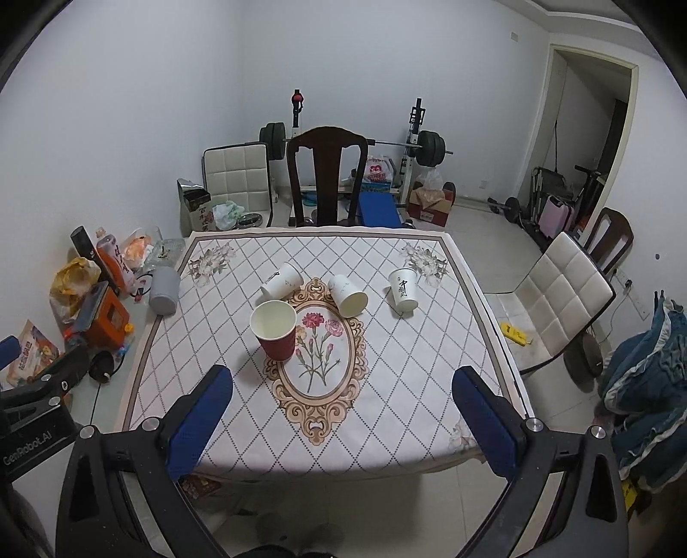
Q: What's the spatial distance between the red paper cup at (275, 328) and the patterned tablecloth at (386, 365) in centimetres? No need to be exact. Spell it out.
A: twenty-four centimetres
Q: Can you tell me whether the dark wooden chair at (326, 176) or the grey cylinder at (164, 291) is closer to the camera?
A: the grey cylinder
Q: Is it the spot at (267, 339) or the spot at (216, 332) that's farther from the camera?
A: the spot at (216, 332)
Q: Measure how much further back the spot at (394, 75) is relative to the patterned tablecloth at (386, 365). Report lengths in centimetres. No need to be exact. Spell it out.
A: one hundred fourteen centimetres
Q: How far does the camera sit from the spot at (378, 274) in centimetres? No need to be exact. Spell it out.
A: seventy-three centimetres
Q: Please tell me the depth of the white padded chair at (563, 295) as seen from the camera. Report lengths in centimetres. No need to be exact. Spell it out.
A: eighty-four centimetres
